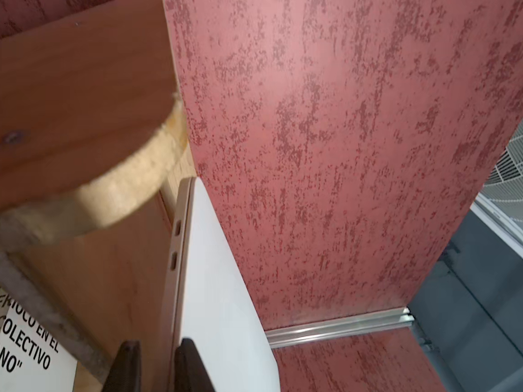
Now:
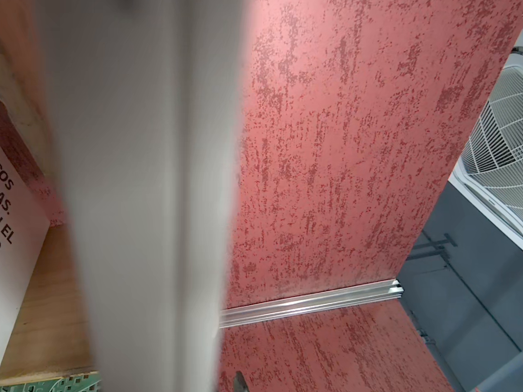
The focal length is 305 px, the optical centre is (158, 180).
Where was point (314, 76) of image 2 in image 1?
[333, 134]
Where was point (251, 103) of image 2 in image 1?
[271, 158]
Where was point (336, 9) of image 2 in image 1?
[358, 77]
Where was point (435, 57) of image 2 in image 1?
[453, 117]
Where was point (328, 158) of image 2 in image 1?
[345, 205]
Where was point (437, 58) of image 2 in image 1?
[455, 117]
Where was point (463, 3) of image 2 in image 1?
[481, 70]
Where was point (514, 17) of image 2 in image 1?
out of view
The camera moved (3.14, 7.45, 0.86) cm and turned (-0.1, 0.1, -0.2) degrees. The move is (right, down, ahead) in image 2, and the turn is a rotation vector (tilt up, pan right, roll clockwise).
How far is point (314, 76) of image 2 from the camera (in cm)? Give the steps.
Match in image 1: (333, 134)
Lens distortion: small, but non-square pixels can throw off triangulation
Depth: about 42.0 cm
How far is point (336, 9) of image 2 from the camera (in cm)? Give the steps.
Match in image 1: (358, 77)
Lens distortion: small, but non-square pixels can throw off triangulation
Depth: about 36.7 cm
